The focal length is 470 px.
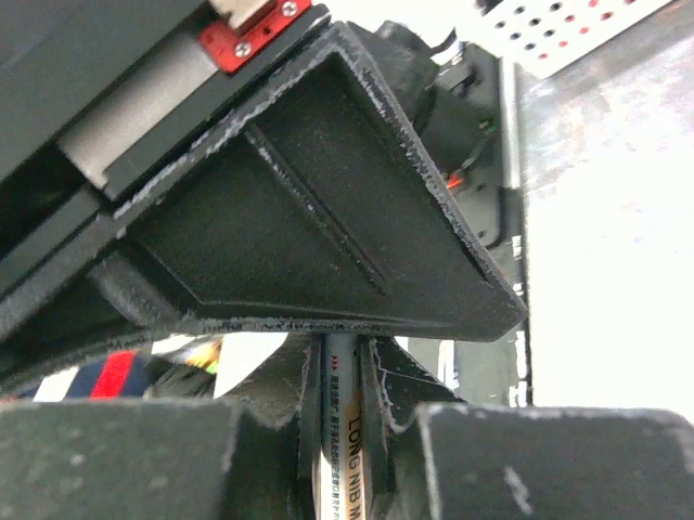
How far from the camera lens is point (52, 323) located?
91mm

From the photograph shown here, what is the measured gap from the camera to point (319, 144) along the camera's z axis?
9.1 cm

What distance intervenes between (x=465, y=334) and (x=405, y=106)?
22.9 centimetres

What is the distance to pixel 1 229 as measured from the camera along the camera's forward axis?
3.02 inches

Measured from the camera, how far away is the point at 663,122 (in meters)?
0.257

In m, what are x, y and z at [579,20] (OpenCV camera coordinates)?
(0.150, -0.155, 0.299)

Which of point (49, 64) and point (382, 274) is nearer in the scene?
point (49, 64)

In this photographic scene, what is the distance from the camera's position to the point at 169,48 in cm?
7.1

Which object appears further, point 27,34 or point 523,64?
point 523,64

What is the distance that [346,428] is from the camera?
0.305 feet

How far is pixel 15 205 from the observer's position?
7.5cm

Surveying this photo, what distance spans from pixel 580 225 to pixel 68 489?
0.304m

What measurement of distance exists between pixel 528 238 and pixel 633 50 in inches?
5.08

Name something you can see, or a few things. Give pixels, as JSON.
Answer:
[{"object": "printed pen barrel", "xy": [336, 433]}]

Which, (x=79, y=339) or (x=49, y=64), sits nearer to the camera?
(x=49, y=64)

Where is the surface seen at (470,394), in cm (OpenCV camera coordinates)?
(8.6, 9.4, 32.6)

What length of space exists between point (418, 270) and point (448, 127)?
27.2cm

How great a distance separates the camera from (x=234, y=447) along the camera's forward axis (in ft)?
0.104
